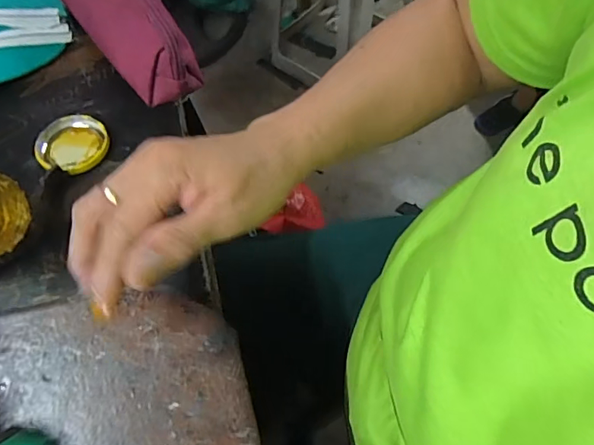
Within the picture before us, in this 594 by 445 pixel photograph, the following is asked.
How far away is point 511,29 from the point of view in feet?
0.880

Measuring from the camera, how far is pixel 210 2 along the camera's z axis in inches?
58.51

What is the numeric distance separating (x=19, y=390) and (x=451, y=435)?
0.850ft

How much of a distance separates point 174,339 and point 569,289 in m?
0.228

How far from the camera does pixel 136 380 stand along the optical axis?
0.984ft

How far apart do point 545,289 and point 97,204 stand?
0.220 m

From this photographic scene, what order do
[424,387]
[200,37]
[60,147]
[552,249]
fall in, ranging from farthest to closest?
[200,37] → [60,147] → [424,387] → [552,249]

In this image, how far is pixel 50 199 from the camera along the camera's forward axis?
0.375 metres

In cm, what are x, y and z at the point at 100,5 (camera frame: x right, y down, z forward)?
(-17.9, -19.7, 41.9)

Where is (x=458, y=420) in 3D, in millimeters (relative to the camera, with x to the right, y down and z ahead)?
(85, 104, 255)

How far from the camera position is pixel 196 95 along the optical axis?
4.764 feet

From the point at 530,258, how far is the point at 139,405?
0.776 ft

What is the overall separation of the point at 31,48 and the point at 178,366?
1.184ft

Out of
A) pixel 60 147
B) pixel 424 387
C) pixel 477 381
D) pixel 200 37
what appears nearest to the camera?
pixel 477 381

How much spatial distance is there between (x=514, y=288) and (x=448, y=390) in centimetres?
7.7

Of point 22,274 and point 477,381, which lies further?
point 22,274

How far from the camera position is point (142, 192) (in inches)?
9.30

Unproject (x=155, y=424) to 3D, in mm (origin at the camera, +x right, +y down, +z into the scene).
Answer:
(-85, 121, 288)

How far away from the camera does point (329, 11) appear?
1513 mm

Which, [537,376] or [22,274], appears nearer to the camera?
[537,376]

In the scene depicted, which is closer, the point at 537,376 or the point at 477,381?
the point at 537,376

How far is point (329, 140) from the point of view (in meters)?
0.285

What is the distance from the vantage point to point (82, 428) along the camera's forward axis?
0.939 feet
